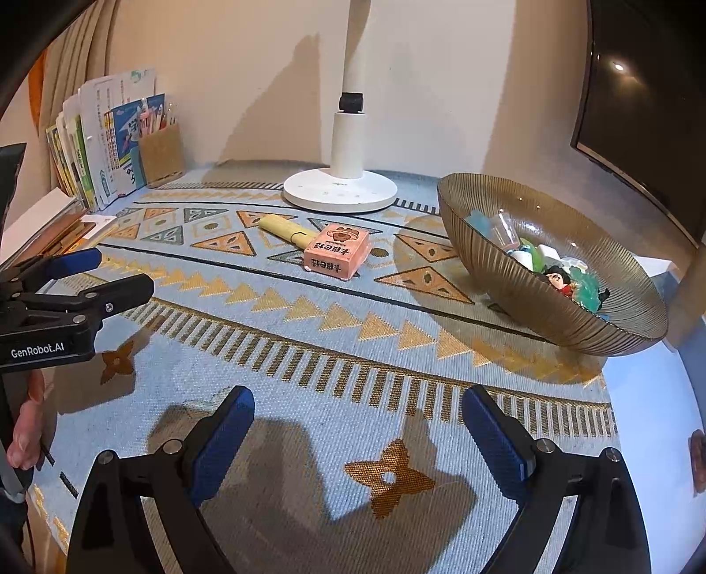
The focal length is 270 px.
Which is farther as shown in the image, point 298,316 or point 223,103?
point 223,103

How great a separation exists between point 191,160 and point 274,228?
0.426 metres

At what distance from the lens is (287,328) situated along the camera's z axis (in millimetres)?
180

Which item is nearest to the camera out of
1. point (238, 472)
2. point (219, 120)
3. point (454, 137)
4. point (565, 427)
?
point (238, 472)

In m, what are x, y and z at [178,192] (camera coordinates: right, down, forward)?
(-0.309, -0.206, 0.364)

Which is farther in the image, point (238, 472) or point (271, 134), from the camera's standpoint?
point (271, 134)

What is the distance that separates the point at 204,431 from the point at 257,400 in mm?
70

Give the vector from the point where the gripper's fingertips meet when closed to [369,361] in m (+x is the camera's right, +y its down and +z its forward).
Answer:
(0.007, -0.005, 0.037)

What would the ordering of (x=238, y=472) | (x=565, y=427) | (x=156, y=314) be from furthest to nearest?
(x=156, y=314)
(x=565, y=427)
(x=238, y=472)

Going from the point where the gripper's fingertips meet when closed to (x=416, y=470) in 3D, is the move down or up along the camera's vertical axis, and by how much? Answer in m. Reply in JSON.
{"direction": "down", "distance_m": 0.044}

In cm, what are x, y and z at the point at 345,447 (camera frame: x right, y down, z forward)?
(-0.5, 6.9, 12.6)

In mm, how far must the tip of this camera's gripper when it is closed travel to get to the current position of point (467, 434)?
71

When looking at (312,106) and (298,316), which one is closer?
(298,316)

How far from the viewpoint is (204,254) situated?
0.768ft

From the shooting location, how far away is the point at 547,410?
0.470ft

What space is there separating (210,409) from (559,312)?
0.207 m

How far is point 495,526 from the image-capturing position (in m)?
0.094

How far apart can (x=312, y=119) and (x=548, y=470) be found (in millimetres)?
503

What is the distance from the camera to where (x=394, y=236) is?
27.9 cm

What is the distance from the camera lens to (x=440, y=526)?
97 millimetres

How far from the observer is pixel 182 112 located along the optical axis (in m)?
0.374

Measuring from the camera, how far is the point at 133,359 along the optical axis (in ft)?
0.472

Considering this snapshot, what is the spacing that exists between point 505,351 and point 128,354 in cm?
27.9

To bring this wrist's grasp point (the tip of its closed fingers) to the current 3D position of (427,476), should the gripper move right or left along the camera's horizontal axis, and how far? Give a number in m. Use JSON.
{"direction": "right", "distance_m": 0.035}

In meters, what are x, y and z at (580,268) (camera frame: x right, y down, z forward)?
(0.254, -0.049, 0.227)

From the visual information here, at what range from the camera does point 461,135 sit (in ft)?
1.094

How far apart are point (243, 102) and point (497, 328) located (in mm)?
537
